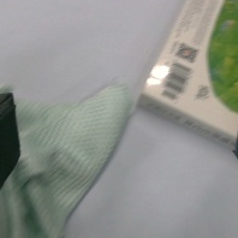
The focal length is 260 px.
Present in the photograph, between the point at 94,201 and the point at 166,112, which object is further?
the point at 166,112

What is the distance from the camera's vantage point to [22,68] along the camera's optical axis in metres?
0.188

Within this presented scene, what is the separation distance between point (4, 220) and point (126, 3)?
19.1 centimetres

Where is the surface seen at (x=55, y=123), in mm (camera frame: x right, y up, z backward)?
(-42, -3, -171)

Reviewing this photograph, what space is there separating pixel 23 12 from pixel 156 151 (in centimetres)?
15.2

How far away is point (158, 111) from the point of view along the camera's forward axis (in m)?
0.186

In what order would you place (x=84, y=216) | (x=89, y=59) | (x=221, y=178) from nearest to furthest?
1. (x=84, y=216)
2. (x=221, y=178)
3. (x=89, y=59)

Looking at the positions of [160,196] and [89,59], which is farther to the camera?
[89,59]

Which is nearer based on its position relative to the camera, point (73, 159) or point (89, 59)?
point (73, 159)

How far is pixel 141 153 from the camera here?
0.176 meters

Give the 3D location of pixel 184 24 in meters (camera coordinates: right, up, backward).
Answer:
(0.052, 0.075, -0.207)

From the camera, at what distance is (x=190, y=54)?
19.5 centimetres

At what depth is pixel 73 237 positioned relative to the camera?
15.2 cm

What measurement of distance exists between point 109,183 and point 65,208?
0.101ft

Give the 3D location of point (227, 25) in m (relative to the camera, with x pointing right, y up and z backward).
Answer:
(0.089, 0.077, -0.213)

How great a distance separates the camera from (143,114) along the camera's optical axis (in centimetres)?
18.7

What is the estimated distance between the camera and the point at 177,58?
19.2 cm

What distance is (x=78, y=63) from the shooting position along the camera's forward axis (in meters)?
0.196

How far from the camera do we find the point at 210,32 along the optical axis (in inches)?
8.18

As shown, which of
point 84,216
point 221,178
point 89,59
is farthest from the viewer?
point 89,59

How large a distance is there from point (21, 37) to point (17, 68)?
2.9 cm

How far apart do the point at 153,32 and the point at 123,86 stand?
6.6 cm

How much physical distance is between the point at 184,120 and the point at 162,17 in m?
0.099
